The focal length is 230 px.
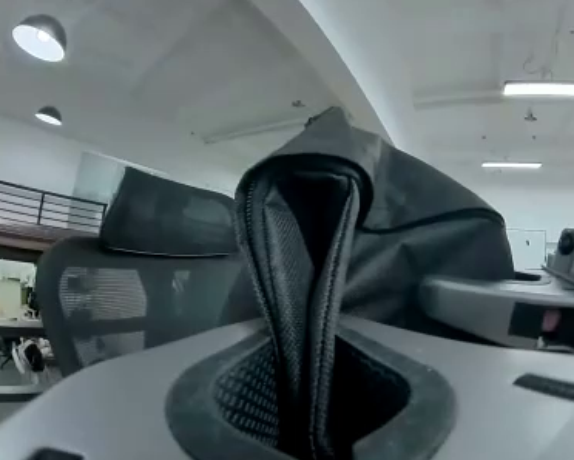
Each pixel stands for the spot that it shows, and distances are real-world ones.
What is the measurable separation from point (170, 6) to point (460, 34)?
137.33 inches

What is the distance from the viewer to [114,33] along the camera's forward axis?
2170 mm

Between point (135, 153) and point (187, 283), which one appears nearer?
point (187, 283)

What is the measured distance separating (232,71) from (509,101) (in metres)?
4.446

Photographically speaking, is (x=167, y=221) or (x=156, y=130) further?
(x=156, y=130)

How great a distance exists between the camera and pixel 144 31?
226.7 cm

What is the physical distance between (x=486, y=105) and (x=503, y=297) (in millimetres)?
4435

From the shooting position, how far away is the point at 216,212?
0.561 m

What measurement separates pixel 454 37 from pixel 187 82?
4.112 meters

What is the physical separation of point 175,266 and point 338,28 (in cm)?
155.8

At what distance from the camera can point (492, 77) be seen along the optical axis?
2101mm

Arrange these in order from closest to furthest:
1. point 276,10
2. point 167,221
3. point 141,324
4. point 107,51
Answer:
point 141,324
point 167,221
point 276,10
point 107,51

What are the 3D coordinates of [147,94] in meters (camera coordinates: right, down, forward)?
(-2.735, -2.515, 3.677)

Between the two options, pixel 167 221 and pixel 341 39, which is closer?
pixel 167 221

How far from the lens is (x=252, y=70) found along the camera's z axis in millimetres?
3091

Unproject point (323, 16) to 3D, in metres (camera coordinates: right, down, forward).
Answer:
(0.188, -1.172, 0.961)

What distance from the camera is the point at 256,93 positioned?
3653 millimetres

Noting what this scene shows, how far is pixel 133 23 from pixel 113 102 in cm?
196.2

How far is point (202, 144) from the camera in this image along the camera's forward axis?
536.8cm

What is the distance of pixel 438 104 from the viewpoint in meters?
2.952

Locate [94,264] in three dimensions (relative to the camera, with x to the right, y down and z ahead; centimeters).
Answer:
(-31.0, 6.4, 32.3)

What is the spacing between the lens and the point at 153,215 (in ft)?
1.382

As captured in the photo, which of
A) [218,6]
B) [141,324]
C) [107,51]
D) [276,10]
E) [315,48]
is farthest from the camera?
[107,51]
